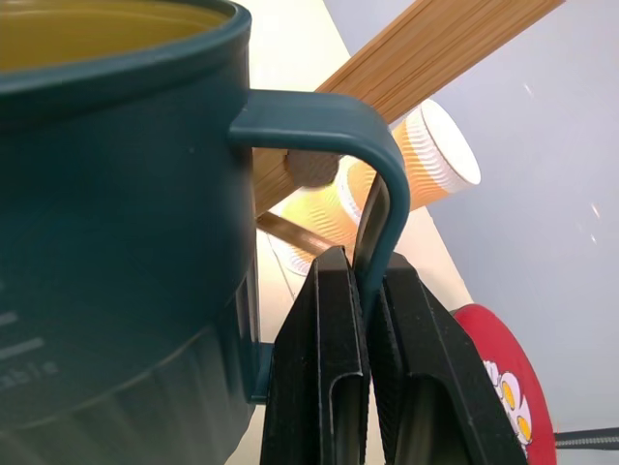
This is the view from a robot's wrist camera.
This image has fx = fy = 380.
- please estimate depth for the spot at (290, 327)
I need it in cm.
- The depth is 6.8 centimetres.
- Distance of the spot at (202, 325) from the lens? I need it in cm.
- I'd say 7.5 centimetres.
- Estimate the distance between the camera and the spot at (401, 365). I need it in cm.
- Looks like 6.1 centimetres.
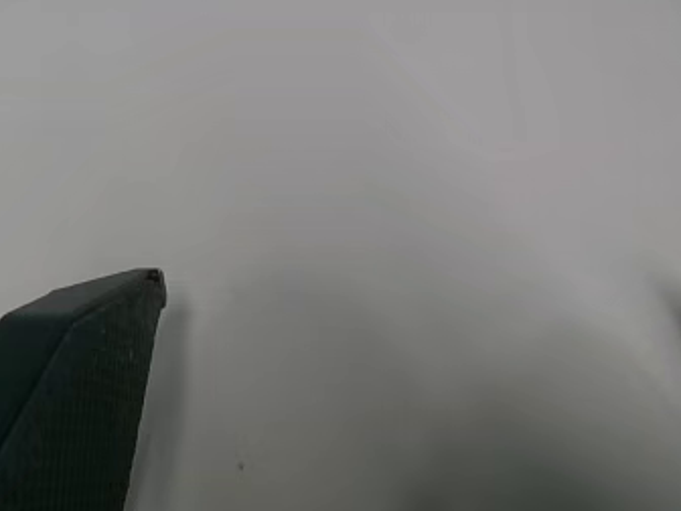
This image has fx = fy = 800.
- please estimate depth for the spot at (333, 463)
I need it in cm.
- The depth is 9.8 centimetres.
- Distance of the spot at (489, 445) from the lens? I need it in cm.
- I'd say 9.9 centimetres.
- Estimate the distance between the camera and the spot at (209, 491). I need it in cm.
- Looks like 9.6 centimetres.
